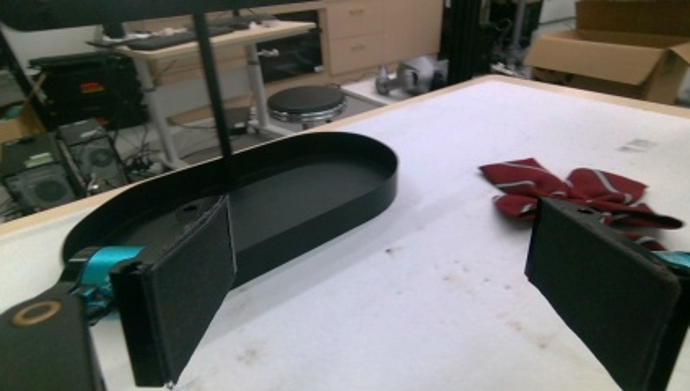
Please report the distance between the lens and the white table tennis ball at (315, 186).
no white table tennis ball visible

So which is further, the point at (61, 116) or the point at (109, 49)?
the point at (61, 116)

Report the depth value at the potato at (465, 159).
not in the image

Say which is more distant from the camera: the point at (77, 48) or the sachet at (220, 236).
not in frame

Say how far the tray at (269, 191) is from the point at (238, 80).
approx. 1.80 m

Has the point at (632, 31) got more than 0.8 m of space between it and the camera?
yes

